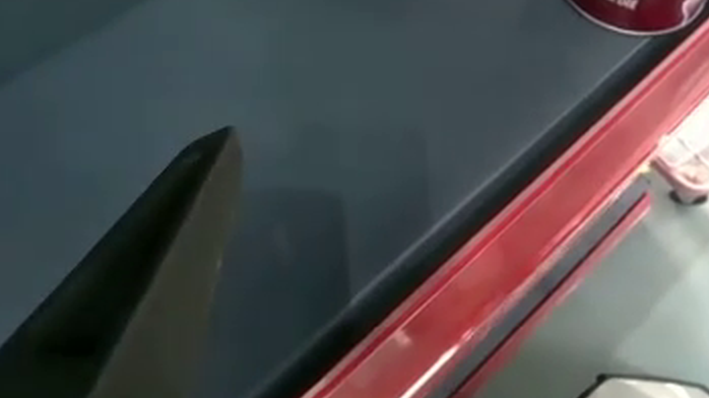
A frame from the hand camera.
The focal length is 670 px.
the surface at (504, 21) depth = 250 mm
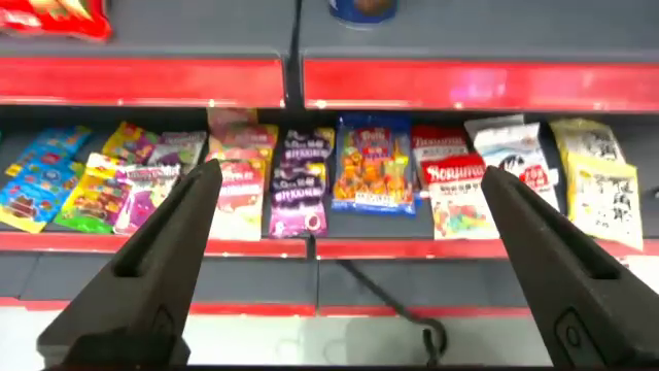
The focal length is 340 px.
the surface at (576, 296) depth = 78 mm
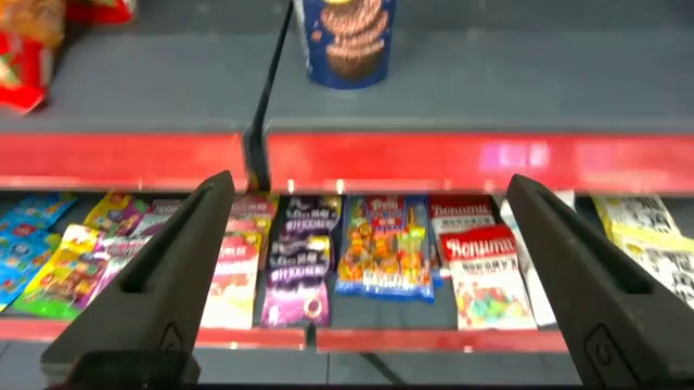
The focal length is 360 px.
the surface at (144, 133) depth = 242 mm
